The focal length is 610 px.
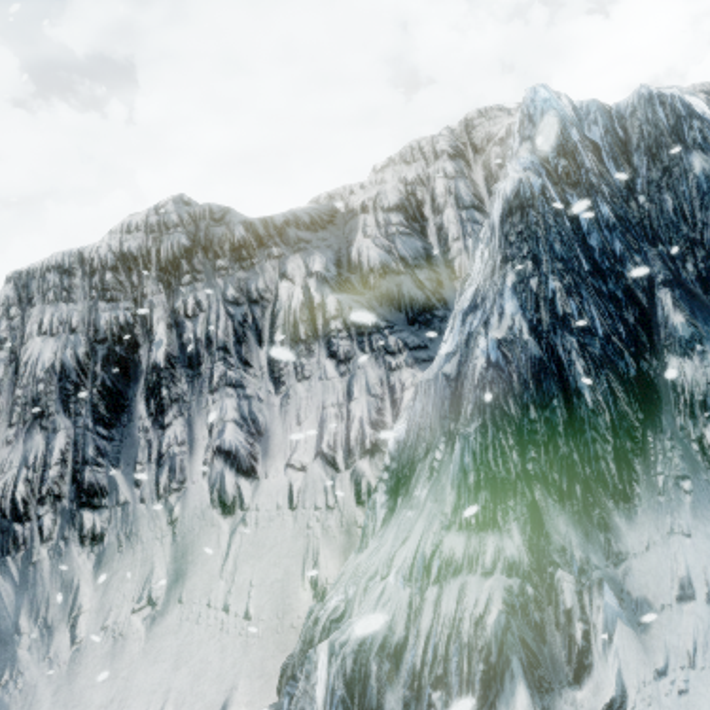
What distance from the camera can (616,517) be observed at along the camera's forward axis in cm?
439

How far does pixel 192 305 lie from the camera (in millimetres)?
8757

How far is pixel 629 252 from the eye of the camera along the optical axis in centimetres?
605

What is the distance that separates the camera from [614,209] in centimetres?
648

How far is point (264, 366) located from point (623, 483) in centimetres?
500

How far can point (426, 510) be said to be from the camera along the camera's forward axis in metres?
5.03

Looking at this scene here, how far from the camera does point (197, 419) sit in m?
7.94

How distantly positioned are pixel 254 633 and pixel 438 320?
4712mm

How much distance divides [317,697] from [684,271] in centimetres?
498

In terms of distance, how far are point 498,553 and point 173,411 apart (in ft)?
16.6

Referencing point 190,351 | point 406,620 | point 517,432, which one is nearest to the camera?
point 406,620

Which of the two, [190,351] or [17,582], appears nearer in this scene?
[17,582]

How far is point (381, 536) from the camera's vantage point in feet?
18.1

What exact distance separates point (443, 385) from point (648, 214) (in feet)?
9.92

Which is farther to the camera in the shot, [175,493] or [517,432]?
[175,493]

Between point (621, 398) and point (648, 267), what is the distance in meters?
1.68

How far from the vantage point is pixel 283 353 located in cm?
821

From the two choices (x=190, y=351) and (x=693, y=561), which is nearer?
(x=693, y=561)

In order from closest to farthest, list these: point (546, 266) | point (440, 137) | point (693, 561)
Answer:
point (693, 561) → point (546, 266) → point (440, 137)

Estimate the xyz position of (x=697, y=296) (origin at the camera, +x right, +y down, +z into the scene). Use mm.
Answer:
(3241, -557, 5560)

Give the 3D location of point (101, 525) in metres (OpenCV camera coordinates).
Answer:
(-2.93, 1.97, 7.22)

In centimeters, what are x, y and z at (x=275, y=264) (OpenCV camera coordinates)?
(-120, -140, 933)

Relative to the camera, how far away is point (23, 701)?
5869 millimetres
